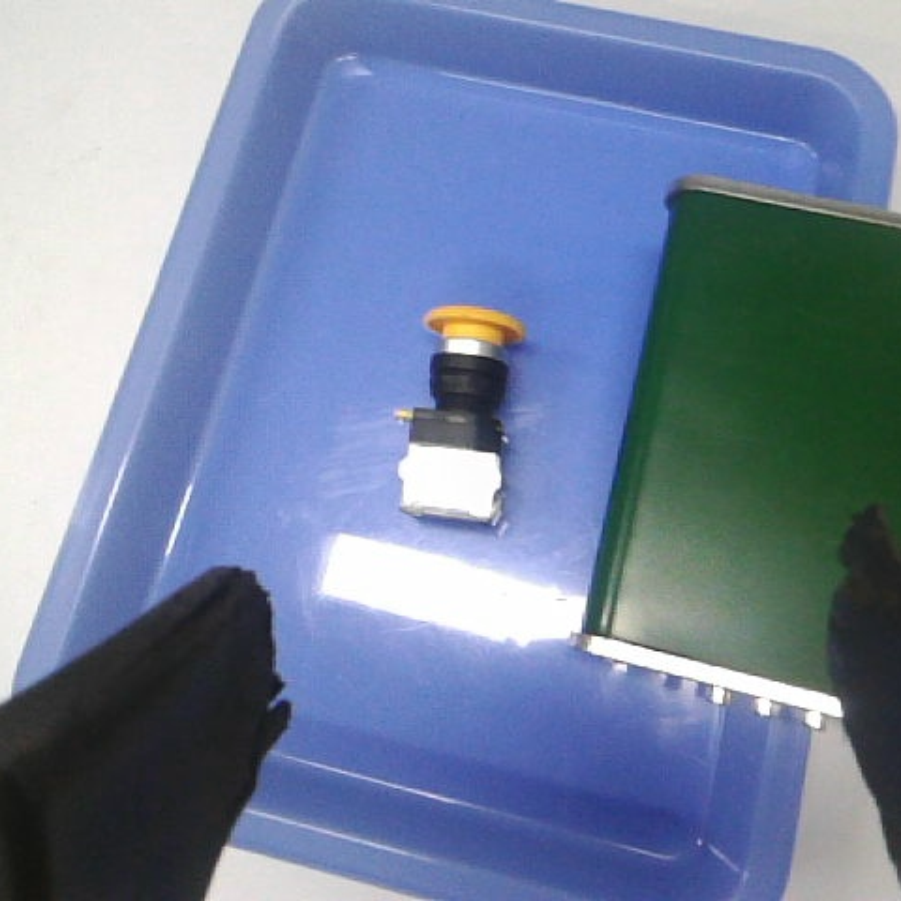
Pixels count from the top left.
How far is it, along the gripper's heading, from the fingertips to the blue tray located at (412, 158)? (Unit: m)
Approximately 0.300 m
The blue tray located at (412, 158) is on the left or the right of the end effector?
Left
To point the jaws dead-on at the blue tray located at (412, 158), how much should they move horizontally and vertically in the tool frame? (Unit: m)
0.054 m to the left and 0.036 m up
